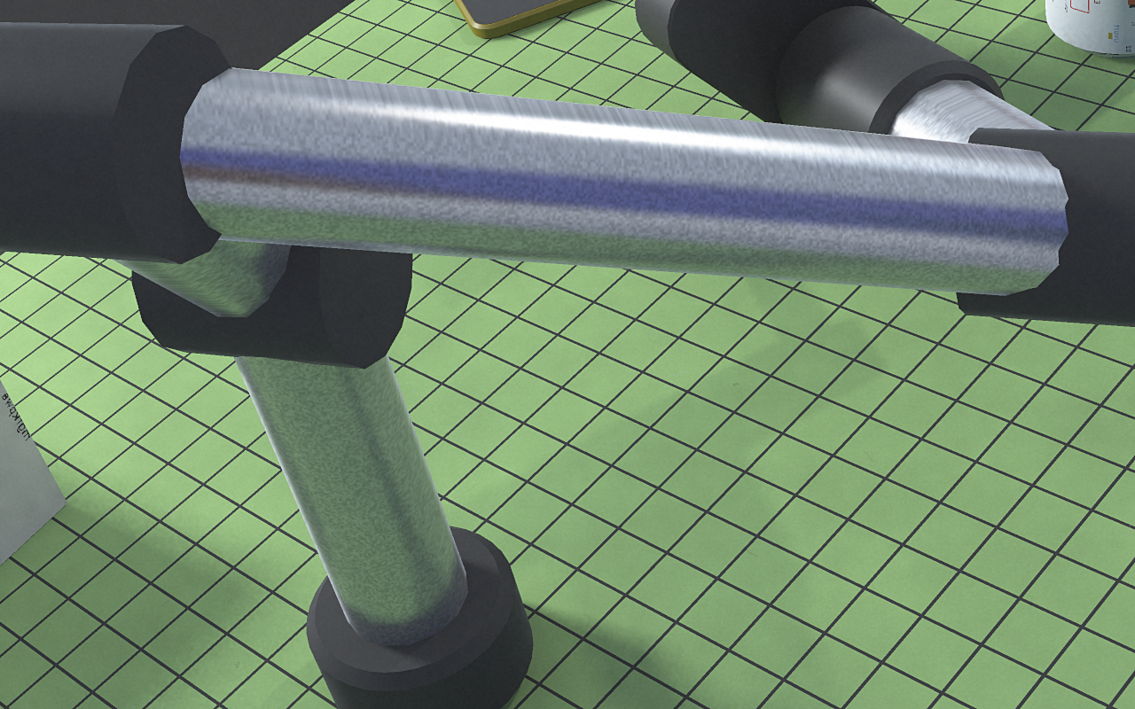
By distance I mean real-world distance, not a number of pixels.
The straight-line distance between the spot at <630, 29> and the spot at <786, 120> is 11 inches.
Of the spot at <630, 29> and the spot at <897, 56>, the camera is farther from the spot at <630, 29>.
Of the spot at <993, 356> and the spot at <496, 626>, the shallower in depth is the spot at <496, 626>.
